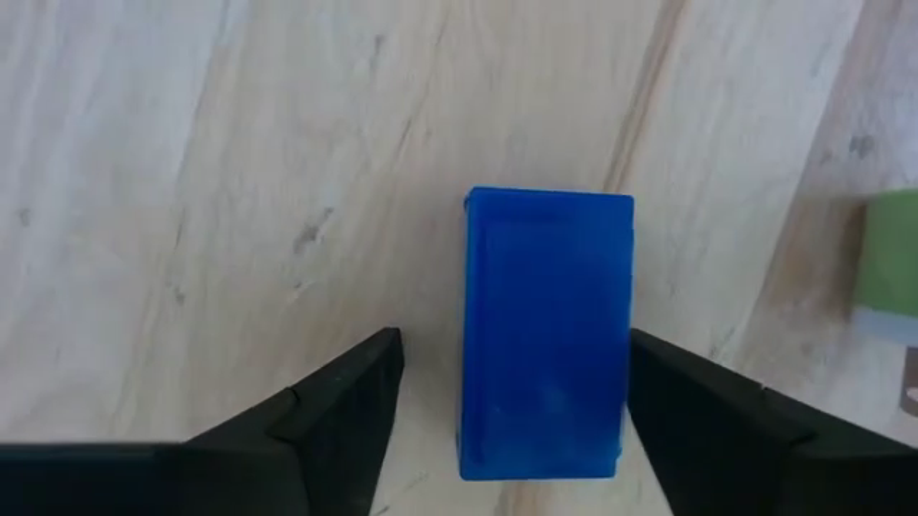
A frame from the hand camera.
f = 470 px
<question>In this picture, the green clip is left of the gripper or right?</question>
<answer>right</answer>
<question>Could you work out the full three-part move from my fingertips to the blue block, in centimeters? Positive means right and up and forward.</question>
<answer>0.7, 1.1, -1.6</answer>
